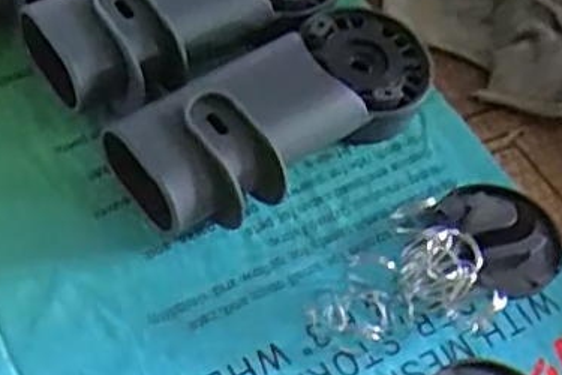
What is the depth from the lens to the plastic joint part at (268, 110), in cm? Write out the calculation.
Edge pixels: (132, 198), (422, 44)
Physical size across the line of sight ≈ 14.7 cm
Size in pixels = √((422 − 132)² + (198 − 44)²) = 328 px
Focal length ≈ 850 px
Depth = focal length × physical size ÷ size in pixels = 850 × 14.7 ÷ 328 = 38.1 cm
